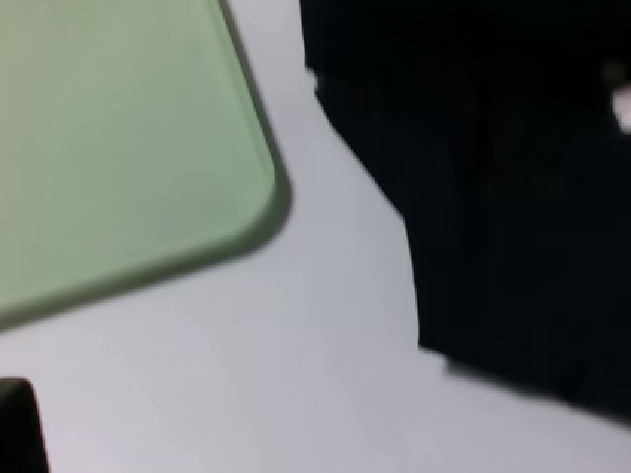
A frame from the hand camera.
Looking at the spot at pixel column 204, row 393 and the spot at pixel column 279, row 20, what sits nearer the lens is the spot at pixel column 204, row 393.
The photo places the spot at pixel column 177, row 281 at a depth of 42.3 centimeters.
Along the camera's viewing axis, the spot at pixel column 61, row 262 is 43.1 centimeters out.
